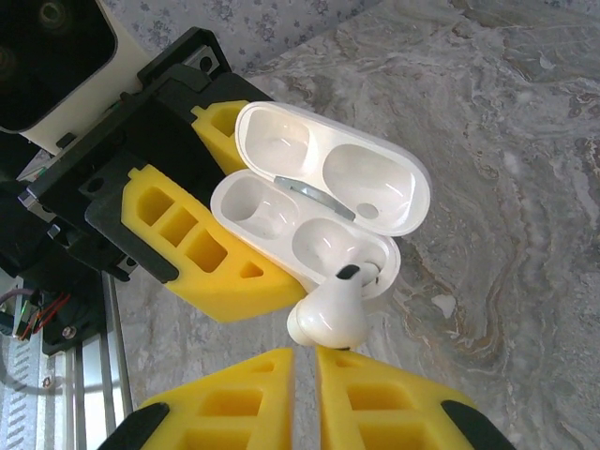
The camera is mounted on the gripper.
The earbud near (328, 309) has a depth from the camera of 8 cm.
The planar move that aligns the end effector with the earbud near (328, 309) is 1 cm right and 2 cm up.
